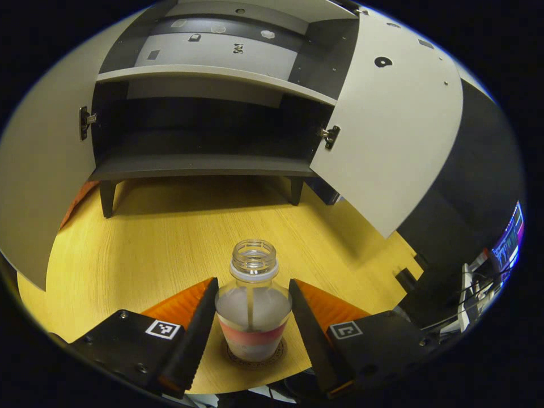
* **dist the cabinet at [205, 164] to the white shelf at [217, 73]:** 7.7 inches.
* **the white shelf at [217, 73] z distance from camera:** 7.7 inches.
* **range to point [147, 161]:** 11.1 inches.
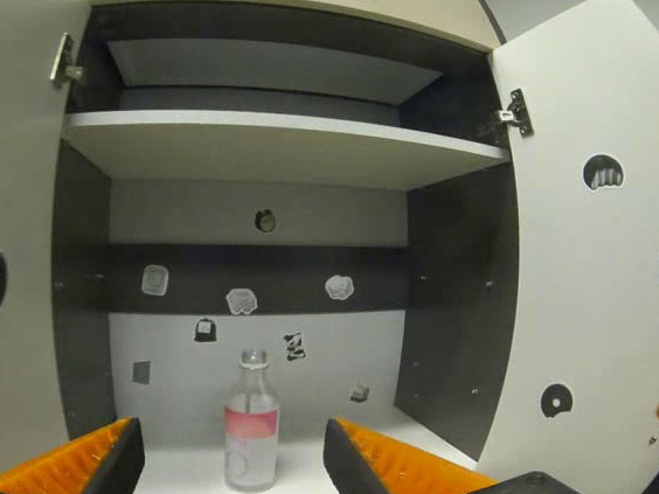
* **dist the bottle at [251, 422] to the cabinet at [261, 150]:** 13.2 inches.
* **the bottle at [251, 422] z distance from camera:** 13.6 inches.
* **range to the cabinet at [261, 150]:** 15.6 inches.
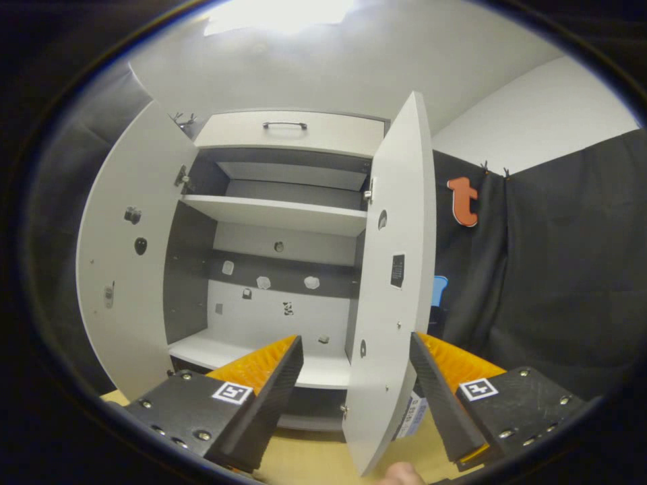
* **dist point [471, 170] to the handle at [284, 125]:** 38.2 inches.
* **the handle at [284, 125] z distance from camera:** 19.4 inches.
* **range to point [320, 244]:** 28.7 inches.
